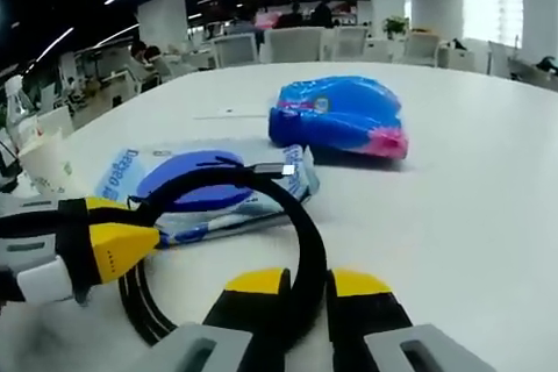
pack pixel ... (214, 197)
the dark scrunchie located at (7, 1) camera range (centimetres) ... Not in view
pouch (x, y) ... (338, 120)
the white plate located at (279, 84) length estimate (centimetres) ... Not in this picture
